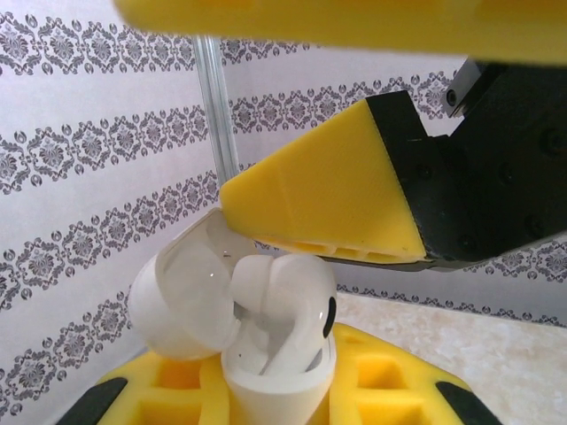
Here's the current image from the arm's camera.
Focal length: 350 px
The lid located at (180, 301) is the destination. Which way should the seated white earbud located at (288, 288) be pushed: left or right?
left
Would the lid located at (180, 301) turn out too wide for fingers spreading to 2 in?
No
